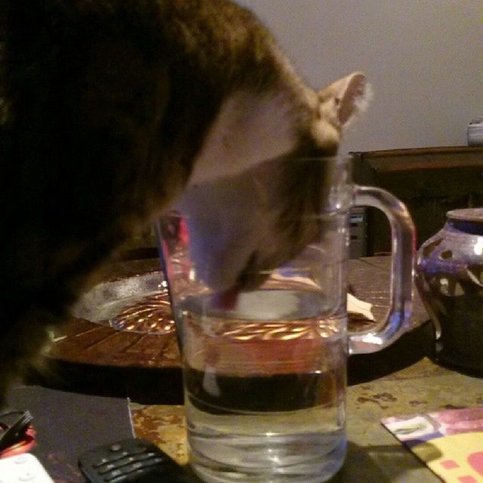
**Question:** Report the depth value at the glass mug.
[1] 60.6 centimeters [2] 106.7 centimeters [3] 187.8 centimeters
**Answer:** 1

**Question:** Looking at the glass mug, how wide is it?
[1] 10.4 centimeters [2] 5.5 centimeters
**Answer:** 1

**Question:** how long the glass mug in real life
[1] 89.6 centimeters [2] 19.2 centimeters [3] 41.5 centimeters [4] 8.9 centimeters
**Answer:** 2

